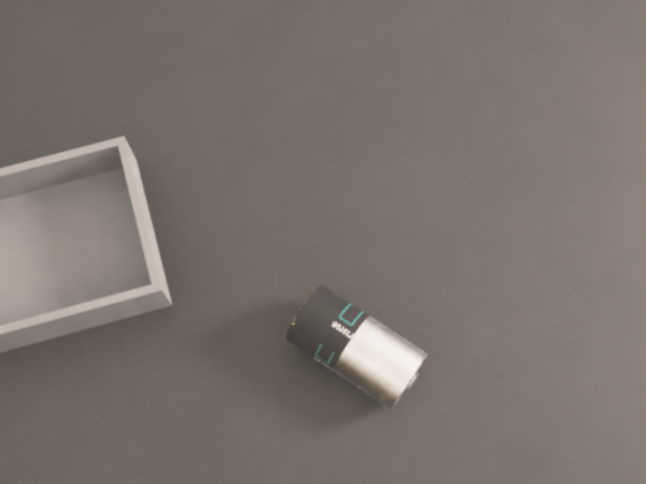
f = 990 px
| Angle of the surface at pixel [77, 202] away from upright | 90° |
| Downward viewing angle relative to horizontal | 74° |
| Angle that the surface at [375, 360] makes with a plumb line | 79° |
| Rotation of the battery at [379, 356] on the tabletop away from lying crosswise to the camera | 34° |
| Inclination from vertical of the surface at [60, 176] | 0° |
